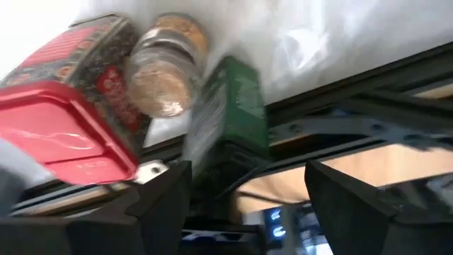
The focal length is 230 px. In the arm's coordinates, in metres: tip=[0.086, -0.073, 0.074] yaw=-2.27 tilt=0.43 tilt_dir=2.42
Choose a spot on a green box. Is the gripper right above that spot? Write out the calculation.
Green box: pixel (233, 105)
Where the gripper would land: (244, 79)
Offset right in the picture ≈ -0.007 m
Offset up in the picture ≈ 0.016 m (measured parallel to the ground, though from here the point appears below the landing spot)
Picture right, in the arm's axes = (cos(yaw), sin(yaw)) = (cos(-2.27), sin(-2.27)) = (-0.644, -0.765)
Picture up, in the arm's axes = (-sin(yaw), cos(yaw)) = (0.765, -0.644)
Move = offset right × picture right + offset up × picture up = -0.007 × (-0.644, -0.765) + 0.016 × (0.765, -0.644) = (0.017, -0.005) m
New position = tip + move = (0.086, -0.073) + (0.017, -0.005) = (0.103, -0.078) m
Distance to move = √(0.017² + (-0.005)²) = 0.018 m
Lined up (within 0.02 m)? 0.018 < 0.02, so yes
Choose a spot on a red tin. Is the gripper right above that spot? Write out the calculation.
Red tin: pixel (78, 105)
Where the gripper would land: (244, 79)
Offset right in the picture ≈ -0.070 m
Offset up in the picture ≈ 0.034 m (measured parallel to the ground, though from here the point appears below the landing spot)
Picture right, in the arm's axes = (cos(yaw), sin(yaw)) = (cos(-2.27), sin(-2.27)) = (-0.644, -0.765)
Picture up, in the arm's axes = (-sin(yaw), cos(yaw)) = (0.765, -0.644)
Move = offset right × picture right + offset up × picture up = -0.070 × (-0.644, -0.765) + 0.034 × (0.765, -0.644) = (0.071, 0.032) m
New position = tip + move = (0.086, -0.073) + (0.071, 0.032) = (0.157, -0.041) m
Distance to move = √(0.071² + 0.032²) = 0.078 m
Lined up (within 0.02 m)? 0.078 ≥ 0.02, so no
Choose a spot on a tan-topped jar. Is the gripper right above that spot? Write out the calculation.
Tan-topped jar: pixel (166, 71)
Where the gripper would land: (244, 79)
Offset right in the picture ≈ -0.038 m
Offset up in the picture ≈ 0.037 m
Picture right, in the arm's axes = (cos(yaw), sin(yaw)) = (cos(-2.27), sin(-2.27)) = (-0.644, -0.765)
Picture up, in the arm's axes = (-sin(yaw), cos(yaw)) = (0.765, -0.644)
Move = offset right × picture right + offset up × picture up = -0.038 × (-0.644, -0.765) + 0.037 × (0.765, -0.644) = (0.053, 0.005) m
New position = tip + move = (0.086, -0.073) + (0.053, 0.005) = (0.139, -0.068) m
Distance to move = √(0.053² + 0.005²) = 0.053 m
Lined up (within 0.02 m)? 0.053 ≥ 0.02, so no
